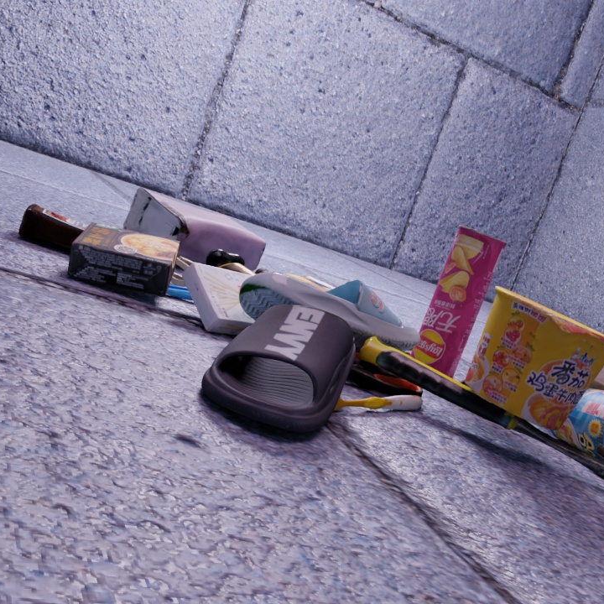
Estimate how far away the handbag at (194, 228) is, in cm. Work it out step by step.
Edges: (129, 210), (262, 255)
Real size across the view ≈ 23.6 cm
Size in pixels = √((262 − 129)² + (255 − 210)²) = 140 px
Focal length ≈ 770 px
Depth = focal length × real size ÷ size in pixels = 770 × 23.6 ÷ 140 = 129.8 cm
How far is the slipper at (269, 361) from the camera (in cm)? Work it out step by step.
Edges: (216, 356), (340, 399)
Real size across the view ≈ 11.7 cm
Size in pixels = √((340 − 216)² + (399 − 356)²) = 131 px
Depth = focal length × real size ÷ size in pixels = 770 × 11.7 ÷ 131 = 68.8 cm
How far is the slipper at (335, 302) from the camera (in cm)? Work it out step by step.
Edges: (241, 286), (419, 335)
Real size across the view ≈ 21.8 cm
Size in pixels = √((419 − 241)² + (335 − 286)²) = 185 px
Depth = focal length × real size ÷ size in pixels = 770 × 21.8 ÷ 185 = 90.7 cm
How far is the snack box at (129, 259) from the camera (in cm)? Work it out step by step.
Edges: (70, 249), (174, 270)
Real size across the view ≈ 12.7 cm
Size in pixels = √((174 − 70)² + (270 − 249)²) = 106 px
Depth = focal length × real size ÷ size in pixels = 770 × 12.7 ÷ 106 = 92.3 cm
